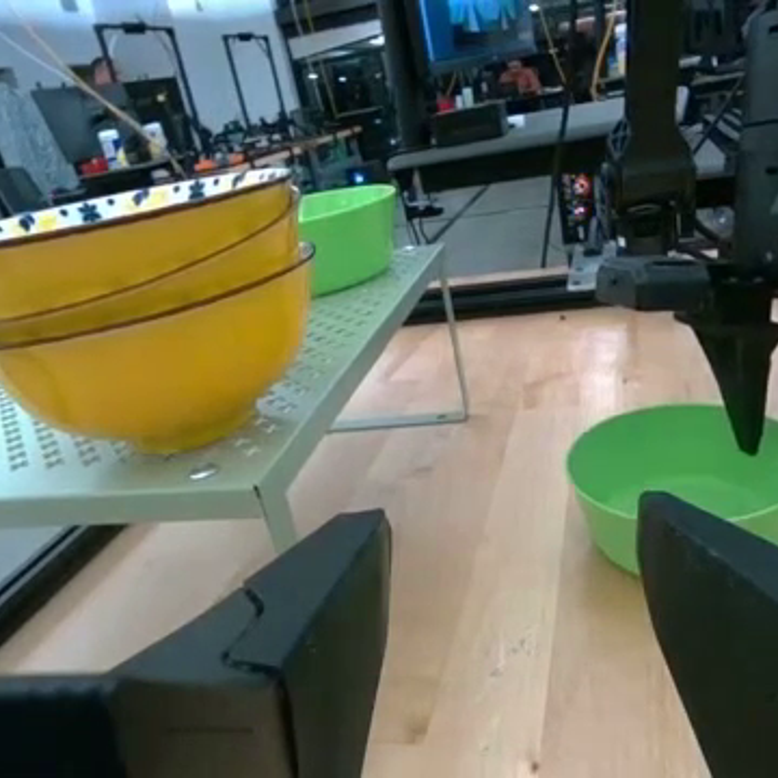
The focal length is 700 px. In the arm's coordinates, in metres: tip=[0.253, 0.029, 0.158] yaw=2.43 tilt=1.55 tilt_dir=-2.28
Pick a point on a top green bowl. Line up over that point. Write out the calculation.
Top green bowl: pixel (346, 215)
Spot straight below the gripper: below the picture
Error right in the picture ≈ -0.065 m
Error up in the picture ≈ 0.326 m
Picture right, in the arm's axes = (cos(yaw), sin(yaw)) = (cos(2.43), sin(2.43)) = (-0.757, 0.653)
Picture up, in the arm's axes = (-sin(yaw), cos(yaw)) = (-0.653, -0.757)
Move = error right × picture right + error up × picture up = -0.065 × (-0.757, 0.653) + 0.326 × (-0.653, -0.757) = (-0.164, -0.289) m
Target = tip + move = (0.253, 0.029) + (-0.164, -0.289) = (0.089, -0.260) m
Length of the move = √((-0.164)² + (-0.289)²) = 0.332 m
Lined up to begin with (within 0.02 m)? 0.332 ≥ 0.02, so no
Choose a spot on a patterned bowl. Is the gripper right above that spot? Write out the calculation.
Patterned bowl: pixel (20, 266)
Spot straight below the gripper: below the picture
Error right in the picture ≈ -0.116 m
Error up in the picture ≈ 0.087 m
Picture right, in the arm's axes = (cos(yaw), sin(yaw)) = (cos(2.43), sin(2.43)) = (-0.757, 0.653)
Picture up, in the arm's axes = (-sin(yaw), cos(yaw)) = (-0.653, -0.757)
Move = error right × picture right + error up × picture up = -0.116 × (-0.757, 0.653) + 0.087 × (-0.653, -0.757) = (0.031, -0.142) m
Target = tip + move = (0.253, 0.029) + (0.031, -0.142) = (0.284, -0.113) m
Length of the move = √(0.031² + (-0.142)²) = 0.145 m
Lined up (within 0.02 m)? 0.145 ≥ 0.02, so no
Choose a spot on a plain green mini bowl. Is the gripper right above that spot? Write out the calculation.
Plain green mini bowl: pixel (660, 450)
Spot straight below the gripper: below the picture
Error right in the picture ≈ 0.092 m
Error up in the picture ≈ 0.262 m
Picture right, in the arm's axes = (cos(yaw), sin(yaw)) = (cos(2.43), sin(2.43)) = (-0.757, 0.653)
Picture up, in the arm's axes = (-sin(yaw), cos(yaw)) = (-0.653, -0.757)
Move = error right × picture right + error up × picture up = 0.092 × (-0.757, 0.653) + 0.262 × (-0.653, -0.757) = (-0.241, -0.138) m
Target = tip + move = (0.253, 0.029) + (-0.241, -0.138) = (0.012, -0.109) m
Length of the move = √((-0.241)² + (-0.138)²) = 0.278 m
Lined up (within 0.02 m)? 0.278 ≥ 0.02, so no
